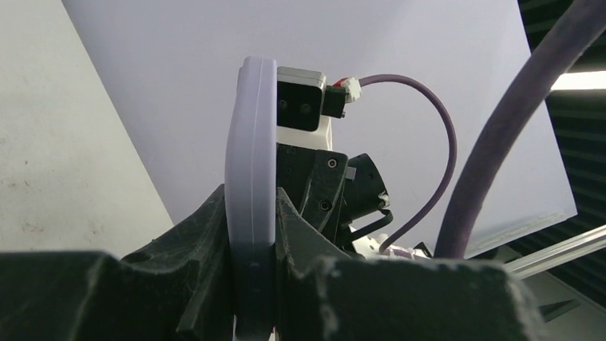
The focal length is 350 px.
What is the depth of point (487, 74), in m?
0.779
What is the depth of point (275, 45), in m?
0.756
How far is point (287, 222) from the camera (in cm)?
10.0
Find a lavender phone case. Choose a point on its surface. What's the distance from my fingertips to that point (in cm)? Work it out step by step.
Where the fingertips would meet: at (253, 192), depth ≈ 14.9 cm
Lavender phone case: at (251, 157), depth ≈ 8.6 cm
Forward = object depth − fingertip depth = 8.6 − 14.9 = -6.3 cm
Right of the fingertips ≈ 0.2 cm
Down from the fingertips ≈ -1.6 cm
Total distance = √(forward² + right² + down²) = √((-6.3)² + 0.2² + (-1.6)²) = 6.5 cm
